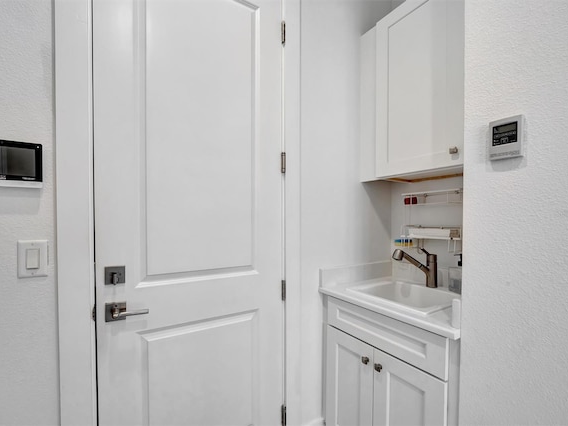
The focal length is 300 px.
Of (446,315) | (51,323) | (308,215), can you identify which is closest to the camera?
(51,323)

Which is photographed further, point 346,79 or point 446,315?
point 346,79

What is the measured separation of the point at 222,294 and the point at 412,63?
1.43m

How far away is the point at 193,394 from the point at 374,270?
1.18 metres

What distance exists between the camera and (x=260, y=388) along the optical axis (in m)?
1.42

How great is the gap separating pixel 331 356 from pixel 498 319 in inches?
32.5

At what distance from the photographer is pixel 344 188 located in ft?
5.60

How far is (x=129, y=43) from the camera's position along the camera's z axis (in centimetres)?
109

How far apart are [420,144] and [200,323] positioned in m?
1.32

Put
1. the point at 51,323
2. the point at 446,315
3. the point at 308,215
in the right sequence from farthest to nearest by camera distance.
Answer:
the point at 308,215
the point at 446,315
the point at 51,323

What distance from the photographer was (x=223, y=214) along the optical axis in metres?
1.33

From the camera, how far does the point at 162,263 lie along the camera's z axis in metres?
1.18

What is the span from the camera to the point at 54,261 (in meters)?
0.98

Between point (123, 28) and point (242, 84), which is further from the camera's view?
point (242, 84)

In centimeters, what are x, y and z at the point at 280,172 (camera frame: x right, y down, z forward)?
(-2, -20, 148)

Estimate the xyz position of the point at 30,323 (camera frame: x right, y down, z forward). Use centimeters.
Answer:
(-84, 37, 94)

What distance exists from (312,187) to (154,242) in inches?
32.6

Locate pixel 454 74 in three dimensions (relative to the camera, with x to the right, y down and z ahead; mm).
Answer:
(736, -600, 1323)

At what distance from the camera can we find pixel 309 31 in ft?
5.12

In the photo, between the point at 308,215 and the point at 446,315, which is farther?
the point at 308,215

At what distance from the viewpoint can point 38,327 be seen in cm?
95

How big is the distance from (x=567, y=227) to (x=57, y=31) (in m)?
1.67

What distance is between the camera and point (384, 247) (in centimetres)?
190
